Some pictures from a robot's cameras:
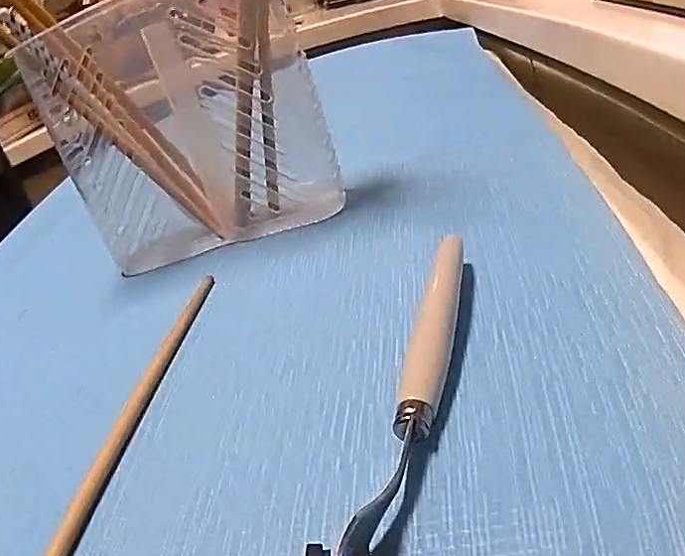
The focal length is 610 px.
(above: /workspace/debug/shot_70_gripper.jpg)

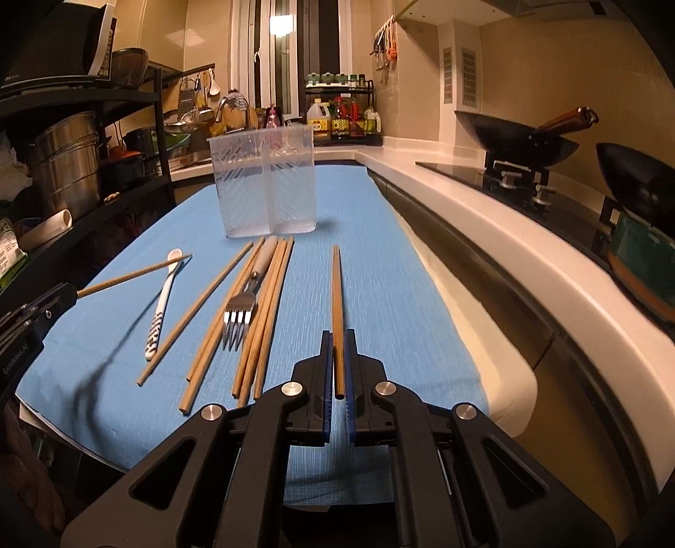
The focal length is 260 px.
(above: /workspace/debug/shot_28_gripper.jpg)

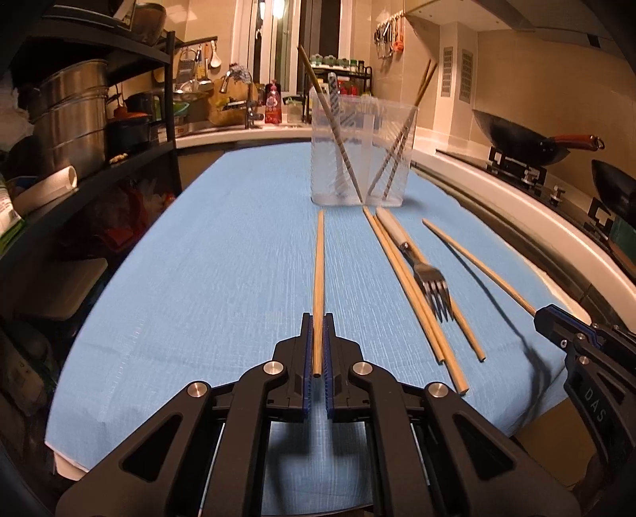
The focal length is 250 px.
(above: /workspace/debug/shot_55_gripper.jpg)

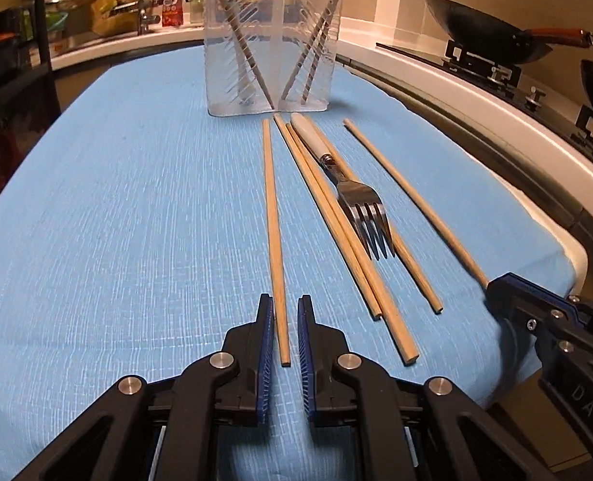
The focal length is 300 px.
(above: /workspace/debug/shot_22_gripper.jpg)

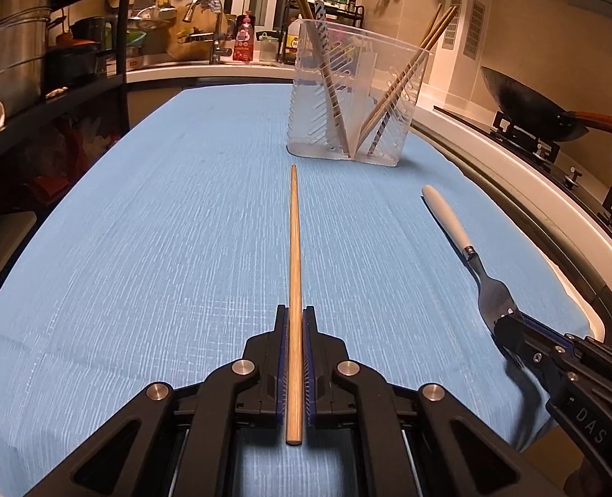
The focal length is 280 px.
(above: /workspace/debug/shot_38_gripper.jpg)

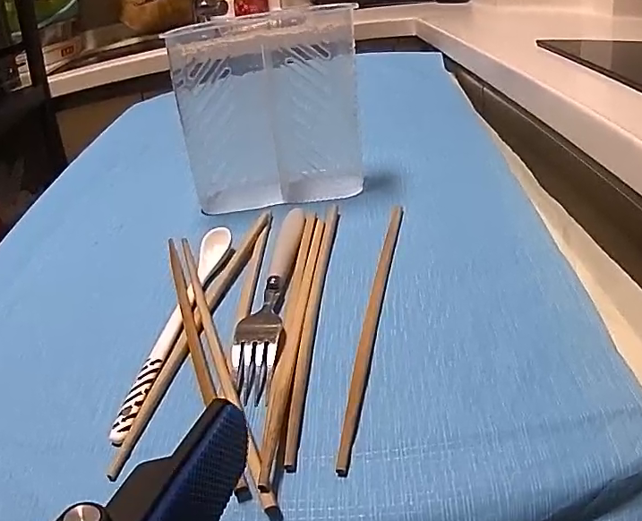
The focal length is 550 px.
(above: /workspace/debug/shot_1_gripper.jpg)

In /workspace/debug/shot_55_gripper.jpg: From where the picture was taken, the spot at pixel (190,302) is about 17.0cm away.
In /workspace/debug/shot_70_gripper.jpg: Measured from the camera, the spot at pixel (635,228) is 25.7cm away.
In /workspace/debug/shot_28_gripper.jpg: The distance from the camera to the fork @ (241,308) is 20.7cm.
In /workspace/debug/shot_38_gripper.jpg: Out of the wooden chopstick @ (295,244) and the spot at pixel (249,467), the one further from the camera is the wooden chopstick @ (295,244).
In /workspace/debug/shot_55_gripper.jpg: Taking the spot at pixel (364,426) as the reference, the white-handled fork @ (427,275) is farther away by 8.8cm.
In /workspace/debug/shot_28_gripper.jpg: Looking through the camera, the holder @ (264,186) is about 33.5cm away.
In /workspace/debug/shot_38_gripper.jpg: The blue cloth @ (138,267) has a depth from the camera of 13.9cm.
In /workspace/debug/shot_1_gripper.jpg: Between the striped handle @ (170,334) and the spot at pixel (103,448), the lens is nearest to the spot at pixel (103,448).
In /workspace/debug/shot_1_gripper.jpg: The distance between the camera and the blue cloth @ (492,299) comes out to 30.4cm.
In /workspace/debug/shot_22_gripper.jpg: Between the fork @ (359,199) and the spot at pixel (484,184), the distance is 15.5cm.
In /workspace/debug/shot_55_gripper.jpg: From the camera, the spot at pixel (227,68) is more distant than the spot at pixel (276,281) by 88.0cm.
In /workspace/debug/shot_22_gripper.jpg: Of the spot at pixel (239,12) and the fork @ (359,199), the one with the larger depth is the spot at pixel (239,12).
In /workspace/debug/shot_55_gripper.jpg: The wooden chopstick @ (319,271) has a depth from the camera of 20.7cm.
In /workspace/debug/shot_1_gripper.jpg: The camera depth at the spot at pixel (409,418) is 23.9cm.
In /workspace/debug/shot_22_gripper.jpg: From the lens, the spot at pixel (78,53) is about 59.8cm away.
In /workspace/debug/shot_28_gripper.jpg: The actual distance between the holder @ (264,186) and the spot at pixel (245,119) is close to 117.5cm.
